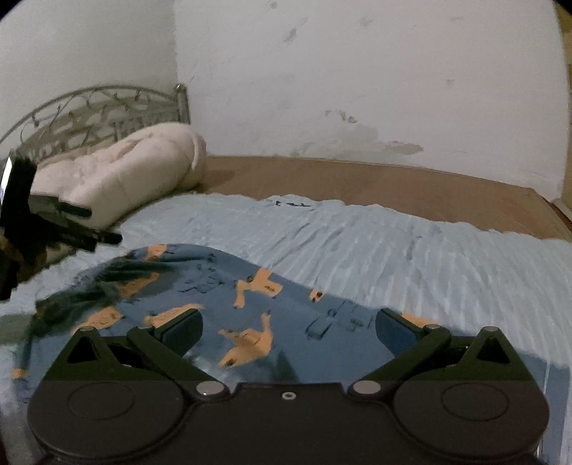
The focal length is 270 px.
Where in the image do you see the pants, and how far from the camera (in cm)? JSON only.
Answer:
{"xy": [229, 286], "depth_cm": 31.2}

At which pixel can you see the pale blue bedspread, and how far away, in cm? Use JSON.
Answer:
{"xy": [358, 236], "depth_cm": 39.8}

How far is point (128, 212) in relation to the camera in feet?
2.21

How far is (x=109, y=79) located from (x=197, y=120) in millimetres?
702

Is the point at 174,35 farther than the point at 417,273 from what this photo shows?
Yes

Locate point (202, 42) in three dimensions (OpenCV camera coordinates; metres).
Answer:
(-0.558, -1.318, 1.294)

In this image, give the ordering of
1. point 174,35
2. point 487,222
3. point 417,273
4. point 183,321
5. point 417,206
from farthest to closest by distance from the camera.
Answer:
1. point 174,35
2. point 417,206
3. point 487,222
4. point 417,273
5. point 183,321

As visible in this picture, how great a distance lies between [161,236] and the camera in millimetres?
500

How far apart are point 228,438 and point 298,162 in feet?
4.13

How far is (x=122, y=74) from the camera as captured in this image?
114.7cm

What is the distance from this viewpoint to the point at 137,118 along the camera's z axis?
1.35 m

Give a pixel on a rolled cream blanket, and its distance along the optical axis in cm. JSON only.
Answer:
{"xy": [143, 172], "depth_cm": 67.4}

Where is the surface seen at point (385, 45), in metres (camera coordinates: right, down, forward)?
(0.426, -0.885, 0.882)

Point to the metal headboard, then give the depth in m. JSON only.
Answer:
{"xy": [89, 111], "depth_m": 1.067}

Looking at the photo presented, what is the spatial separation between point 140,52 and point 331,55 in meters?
1.22

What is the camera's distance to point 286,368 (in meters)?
0.20

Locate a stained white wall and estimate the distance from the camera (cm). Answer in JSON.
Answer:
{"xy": [358, 72], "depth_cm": 101.4}

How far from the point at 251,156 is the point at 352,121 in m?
0.62

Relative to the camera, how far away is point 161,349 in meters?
0.07

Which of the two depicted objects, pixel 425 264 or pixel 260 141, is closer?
pixel 425 264

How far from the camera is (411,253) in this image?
0.34 m

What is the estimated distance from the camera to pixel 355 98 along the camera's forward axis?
1.09 meters
